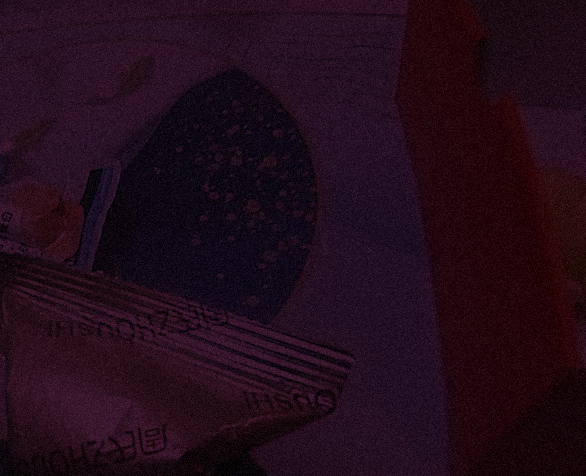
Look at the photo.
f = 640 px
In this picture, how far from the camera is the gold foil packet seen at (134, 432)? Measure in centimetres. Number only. 10.9
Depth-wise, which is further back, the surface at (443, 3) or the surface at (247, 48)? surface at (247, 48)
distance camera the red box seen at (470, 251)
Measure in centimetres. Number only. 22.0
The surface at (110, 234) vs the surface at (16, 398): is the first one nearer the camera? no
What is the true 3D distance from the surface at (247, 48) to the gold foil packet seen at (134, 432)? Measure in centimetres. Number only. 29.6
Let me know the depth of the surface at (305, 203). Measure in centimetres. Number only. 30.0
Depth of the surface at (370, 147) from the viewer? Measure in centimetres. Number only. 32.2
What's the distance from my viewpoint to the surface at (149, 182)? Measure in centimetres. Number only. 30.4
